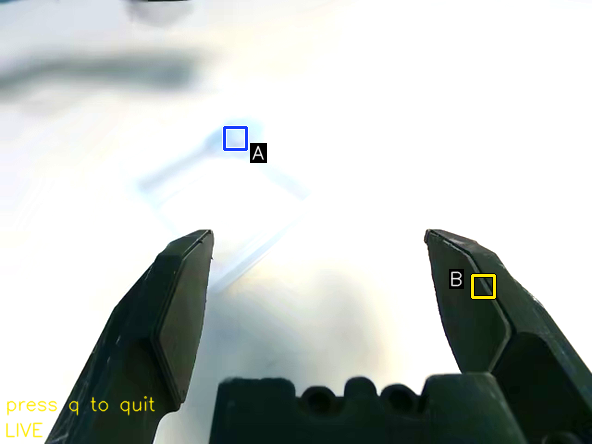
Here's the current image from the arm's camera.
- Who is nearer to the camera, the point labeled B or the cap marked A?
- The point labeled B.
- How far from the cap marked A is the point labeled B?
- 263 millimetres.
